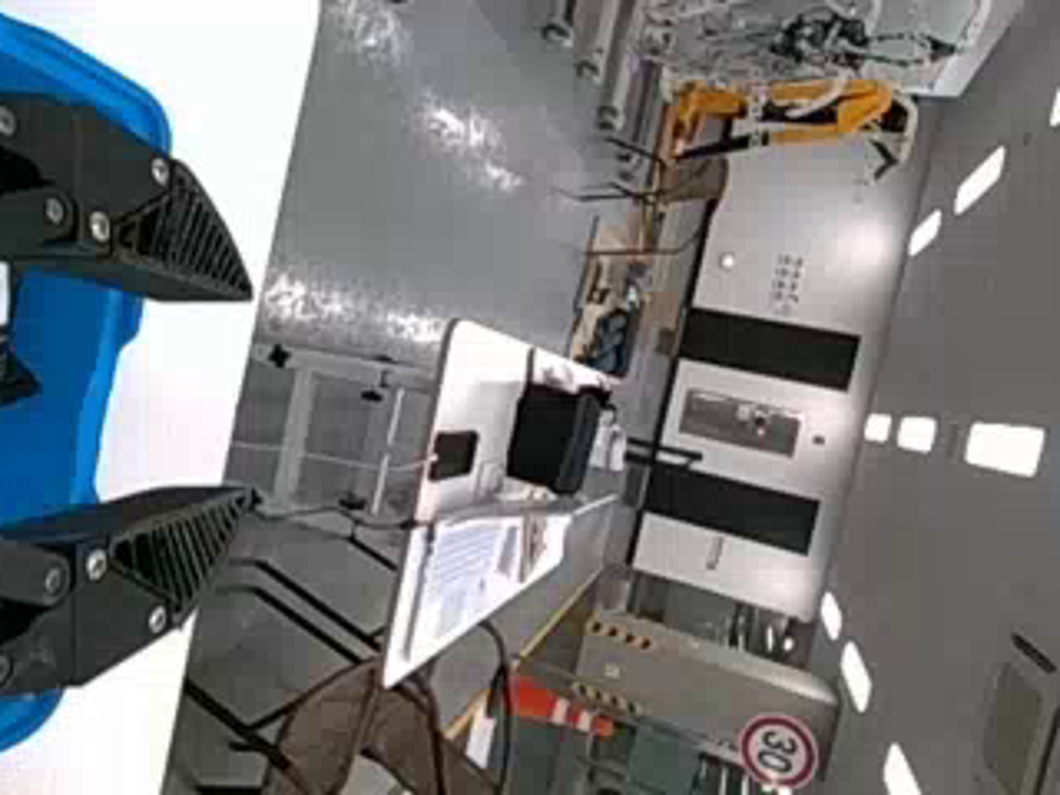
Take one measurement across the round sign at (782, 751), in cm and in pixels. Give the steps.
True span ≈ 43.5 cm
Edges: (740, 751), (816, 751)
Span in the image = 816 - 740 = 76 px
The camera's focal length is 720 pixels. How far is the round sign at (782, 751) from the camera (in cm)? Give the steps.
Distance = focal length · true span / span in the image = 720 · 43.5 / 76 = 412.1 cm
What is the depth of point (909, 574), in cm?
581.1
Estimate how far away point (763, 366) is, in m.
9.41
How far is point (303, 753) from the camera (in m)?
1.53
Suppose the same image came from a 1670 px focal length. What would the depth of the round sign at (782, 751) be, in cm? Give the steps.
Distance = focal length · true span / span in the image = 1670 · 43.5 / 76 = 955.9 cm
